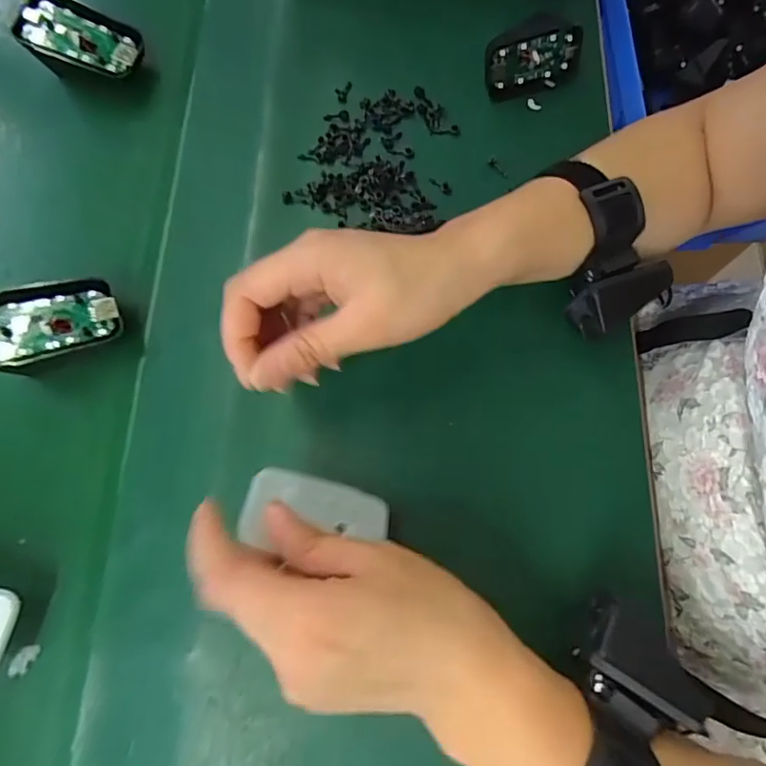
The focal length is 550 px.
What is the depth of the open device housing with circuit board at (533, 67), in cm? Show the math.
Endpoints: (484, 68), (580, 51)
Real span ≈ 7.1 cm
Span in pixels = √((580 - 484)² + (68 - 51)²) = 97 px
Distance = focal length · real span / span in pixels = 550 · 7.1 / 97 = 40.3 cm
